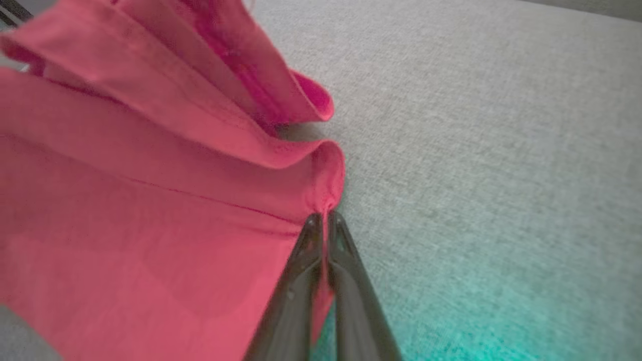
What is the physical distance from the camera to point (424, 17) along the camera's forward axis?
15.4 centimetres
